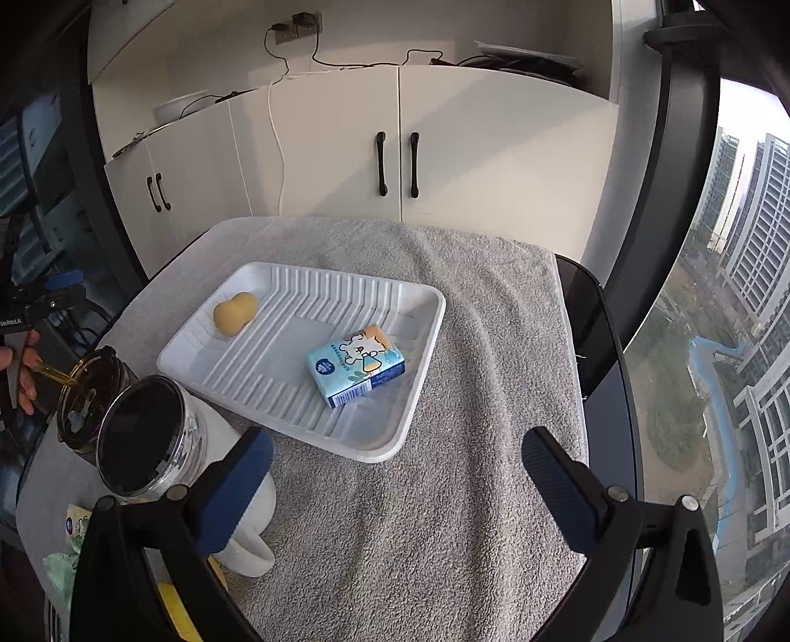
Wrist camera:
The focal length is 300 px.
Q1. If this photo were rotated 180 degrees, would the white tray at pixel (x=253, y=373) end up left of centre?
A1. no

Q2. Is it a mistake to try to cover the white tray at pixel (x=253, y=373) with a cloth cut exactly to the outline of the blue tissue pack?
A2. yes

